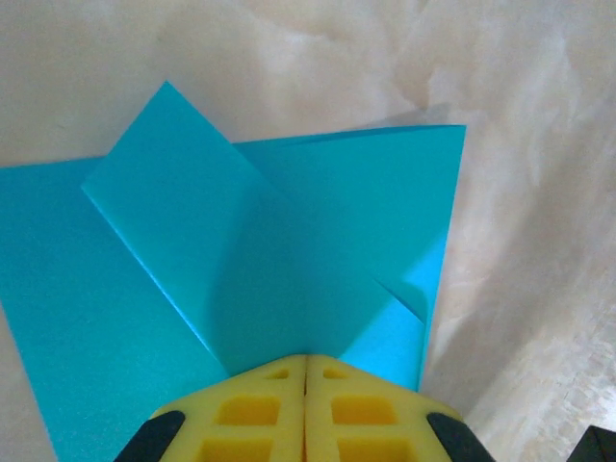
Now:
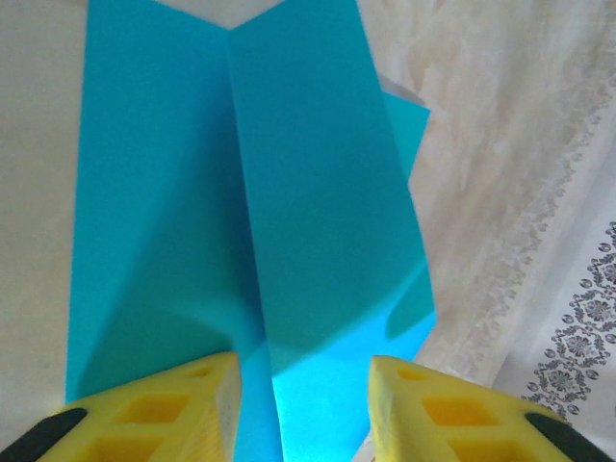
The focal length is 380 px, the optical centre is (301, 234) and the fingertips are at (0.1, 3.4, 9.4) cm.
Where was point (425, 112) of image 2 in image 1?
[458, 128]
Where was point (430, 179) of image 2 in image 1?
[479, 192]
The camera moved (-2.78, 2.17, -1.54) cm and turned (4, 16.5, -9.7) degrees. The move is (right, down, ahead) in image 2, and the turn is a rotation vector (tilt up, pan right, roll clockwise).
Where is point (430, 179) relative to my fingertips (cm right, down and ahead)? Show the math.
Same point in image 1: (479, 192)
Lens distortion: small
Corrected for the turn = (479, 192) rotated by (-4, -16.5, 9.7) degrees = (360, 240)
Disparity in x = 360 - 430 = -70 px
Pixels from centre = 360 - 301 = 59 px
Depth = (focal length * move right - pixels from centre * move ahead) / disparity = (380 * (-2.78) - 59 * (-1.54)) / (-70) = (-1056.4 - (-90.86)) / (-70) = -965.54 / (-70) = 13.8 cm
Right of the camera = (x - centre x) * depth / focal length = (430 - 301) * 13.8 / 380 = 4.7 cm
Down from the camera = (y - centre y) * depth / focal length = (179 - 234) * 13.8 / 380 = -2.0 cm
Offset = (right, down, depth) - fingertips = (4.7, -2.0, 13.8) - (0.1, 3.4, 9.4) = (4.6, -5.4, 4.4) cm
Would the fingertips close on that exact spot? no
